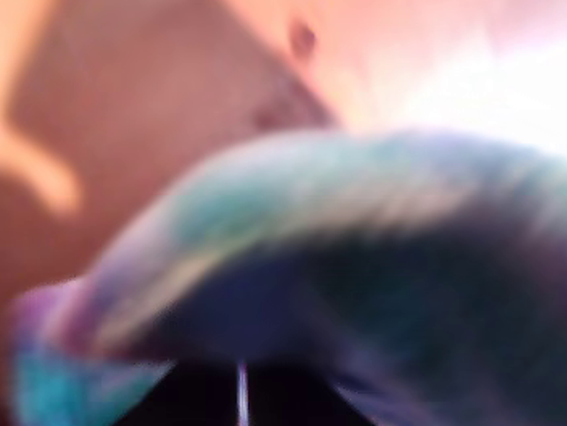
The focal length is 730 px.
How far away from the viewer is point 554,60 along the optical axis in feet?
1.441

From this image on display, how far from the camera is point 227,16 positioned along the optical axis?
0.228m

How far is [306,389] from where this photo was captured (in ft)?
0.334

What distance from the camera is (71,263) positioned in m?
0.186

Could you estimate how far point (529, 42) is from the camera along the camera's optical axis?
1.347 feet

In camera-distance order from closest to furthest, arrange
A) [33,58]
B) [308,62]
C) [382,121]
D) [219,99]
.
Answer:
[33,58]
[219,99]
[308,62]
[382,121]

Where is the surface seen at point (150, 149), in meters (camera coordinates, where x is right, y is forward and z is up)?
(-0.038, 0.205, 0.018)

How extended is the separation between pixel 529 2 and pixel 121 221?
300 millimetres

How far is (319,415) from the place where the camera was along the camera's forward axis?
94 mm

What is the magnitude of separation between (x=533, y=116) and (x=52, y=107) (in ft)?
1.018

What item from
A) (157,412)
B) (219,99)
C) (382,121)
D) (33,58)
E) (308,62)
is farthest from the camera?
(382,121)

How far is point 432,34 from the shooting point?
32.8cm

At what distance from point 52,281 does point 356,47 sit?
0.514ft

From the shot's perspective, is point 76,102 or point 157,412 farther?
point 76,102

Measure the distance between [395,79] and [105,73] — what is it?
14.9cm

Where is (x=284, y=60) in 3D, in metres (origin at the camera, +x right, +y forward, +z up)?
(0.000, 0.250, 0.053)

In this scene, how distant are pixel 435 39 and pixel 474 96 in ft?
0.146

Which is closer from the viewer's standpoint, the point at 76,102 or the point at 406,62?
the point at 76,102

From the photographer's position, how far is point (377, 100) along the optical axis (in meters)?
0.296

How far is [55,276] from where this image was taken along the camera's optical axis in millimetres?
183

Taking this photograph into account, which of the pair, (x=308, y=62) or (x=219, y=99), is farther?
(x=308, y=62)

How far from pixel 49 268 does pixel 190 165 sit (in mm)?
56

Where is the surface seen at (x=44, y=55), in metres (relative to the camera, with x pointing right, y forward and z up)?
(-0.060, 0.177, 0.039)
